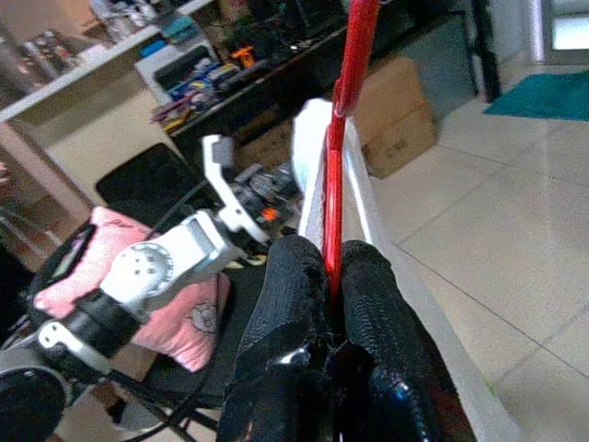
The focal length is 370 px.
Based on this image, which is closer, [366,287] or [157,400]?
[366,287]

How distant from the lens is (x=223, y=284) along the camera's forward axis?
2.934 feet

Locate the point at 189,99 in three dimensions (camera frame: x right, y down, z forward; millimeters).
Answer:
(-378, -423, 1341)

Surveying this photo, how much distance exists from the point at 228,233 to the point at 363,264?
0.936ft

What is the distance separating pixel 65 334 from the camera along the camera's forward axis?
32.3 cm

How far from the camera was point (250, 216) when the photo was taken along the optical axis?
1.120 ft

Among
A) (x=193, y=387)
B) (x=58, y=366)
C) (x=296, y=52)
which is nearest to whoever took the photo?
(x=58, y=366)

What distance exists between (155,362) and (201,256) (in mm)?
676

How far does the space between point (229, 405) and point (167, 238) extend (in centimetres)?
31.8

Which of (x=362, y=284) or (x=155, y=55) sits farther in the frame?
(x=155, y=55)

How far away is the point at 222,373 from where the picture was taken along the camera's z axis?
78.5 centimetres

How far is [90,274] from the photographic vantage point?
758 millimetres

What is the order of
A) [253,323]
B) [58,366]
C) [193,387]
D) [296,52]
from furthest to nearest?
[296,52], [193,387], [58,366], [253,323]

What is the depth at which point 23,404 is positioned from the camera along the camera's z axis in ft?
0.952

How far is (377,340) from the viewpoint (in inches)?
2.44

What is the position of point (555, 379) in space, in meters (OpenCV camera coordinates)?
(0.576, 0.358, 0.811)

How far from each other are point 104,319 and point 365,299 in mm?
330

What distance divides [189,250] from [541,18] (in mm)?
1862

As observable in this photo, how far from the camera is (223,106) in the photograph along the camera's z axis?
3.944 feet

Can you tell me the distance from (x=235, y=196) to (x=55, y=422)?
241 mm

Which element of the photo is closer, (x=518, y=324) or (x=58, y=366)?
(x=58, y=366)

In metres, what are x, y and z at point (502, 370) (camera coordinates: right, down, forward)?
(0.489, 0.361, 0.864)

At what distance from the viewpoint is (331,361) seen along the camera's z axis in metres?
0.061
